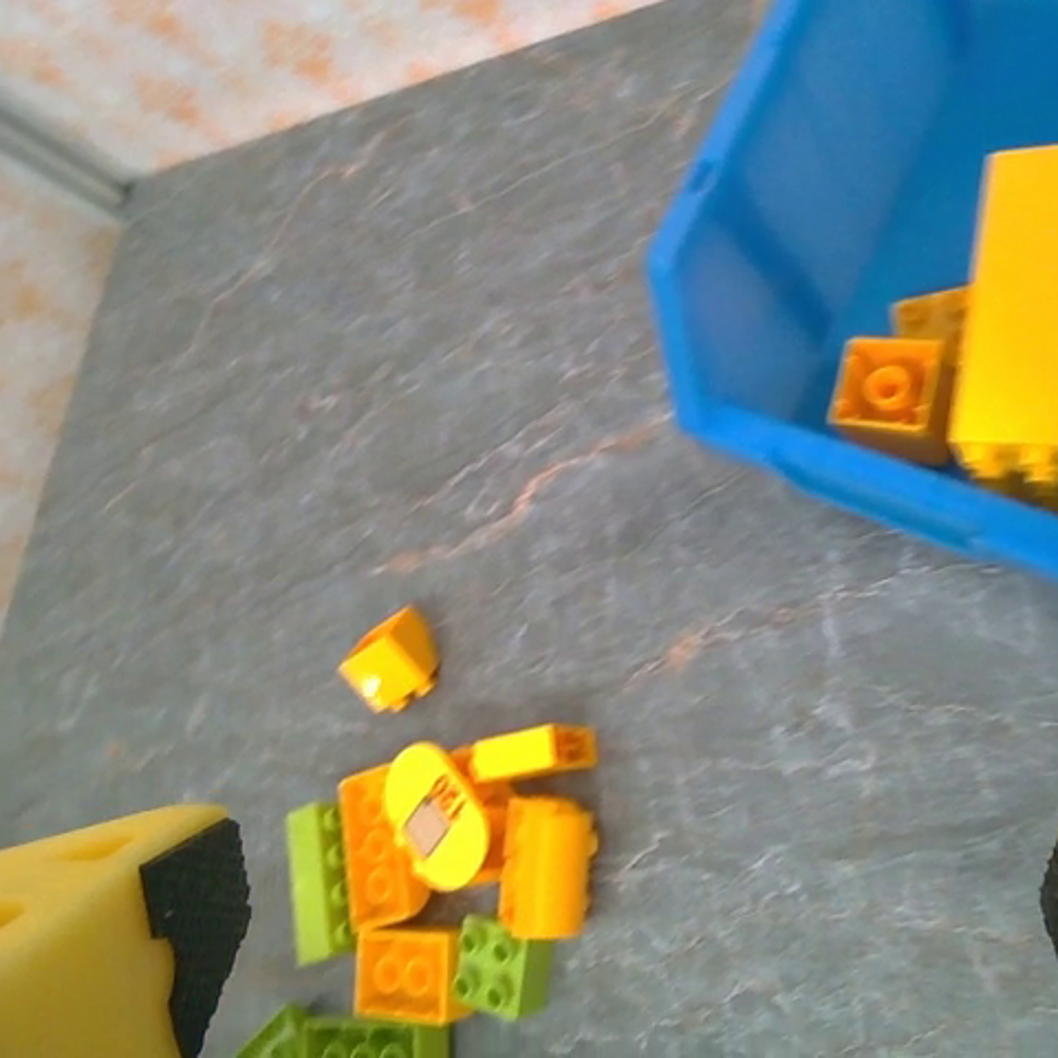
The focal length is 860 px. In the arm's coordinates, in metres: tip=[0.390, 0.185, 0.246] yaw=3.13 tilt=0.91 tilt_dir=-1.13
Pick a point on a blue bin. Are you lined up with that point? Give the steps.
Blue bin: at (787, 400)
Where the gripper would land if lowered vertically: (984, 826)
Offset right in the image ≈ -0.052 m
Offset up in the image ≈ 0.160 m
Image right, in the arm's axes = (cos(yaw), sin(yaw)) = (cos(3.13), sin(3.13)) = (-1.000, 0.012)
Image up, in the arm's axes = (-sin(yaw), cos(yaw)) = (-0.012, -1.000)
Move = offset right · image right + offset up · image up = -0.052 · (-1.000, 0.012) + 0.160 · (-0.012, -1.000) = (0.050, -0.161) m
Goal = tip + move = (0.390, 0.185) + (0.050, -0.161) = (0.440, 0.024) m
Distance to move = √(0.050² + (-0.161)²) = 0.169 m
Lined up (within 0.02 m)? 0.169 ≥ 0.02, so no
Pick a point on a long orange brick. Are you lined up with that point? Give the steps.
Long orange brick: at (1030, 298)
Where the gripper would land if lowered vertically: (984, 826)
Offset right in the image ≈ 0.041 m
Offset up in the image ≈ 0.146 m
Image right, in the arm's axes = (cos(yaw), sin(yaw)) = (cos(3.13), sin(3.13)) = (-1.000, 0.012)
Image up, in the arm's axes = (-sin(yaw), cos(yaw)) = (-0.012, -1.000)
Move = offset right · image right + offset up · image up = 0.041 · (-1.000, 0.012) + 0.146 · (-0.012, -1.000) = (-0.043, -0.146) m
Goal = tip + move = (0.390, 0.185) + (-0.043, -0.146) = (0.347, 0.039) m
Distance to move = √((-0.043)² + (-0.146)²) = 0.152 m
Lined up (within 0.02 m)? 0.152 ≥ 0.02, so no
